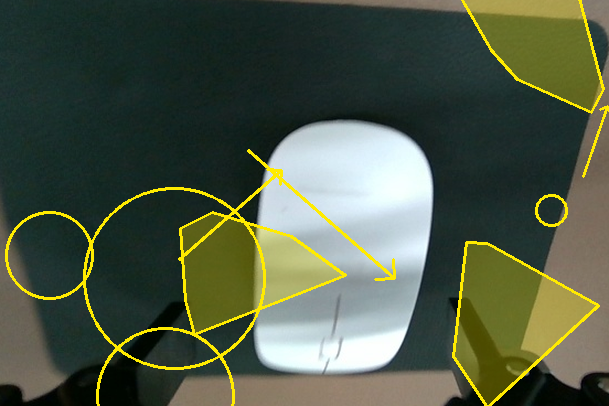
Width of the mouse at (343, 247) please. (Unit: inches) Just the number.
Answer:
2.3
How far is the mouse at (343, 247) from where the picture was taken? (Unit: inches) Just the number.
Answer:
5.7
